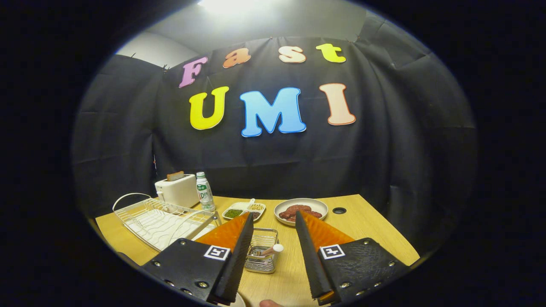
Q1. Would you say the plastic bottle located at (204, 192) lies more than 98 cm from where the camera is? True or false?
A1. false

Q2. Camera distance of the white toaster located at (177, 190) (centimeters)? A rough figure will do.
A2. 46 cm or so.

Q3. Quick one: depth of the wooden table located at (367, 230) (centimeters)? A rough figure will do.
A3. Roughly 30 cm.

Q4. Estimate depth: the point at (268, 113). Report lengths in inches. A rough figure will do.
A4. Its depth is about 28 in.

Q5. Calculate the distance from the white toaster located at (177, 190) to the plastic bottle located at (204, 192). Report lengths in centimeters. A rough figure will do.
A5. Best guess: 13 cm.

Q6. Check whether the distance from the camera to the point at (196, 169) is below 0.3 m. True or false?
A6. false

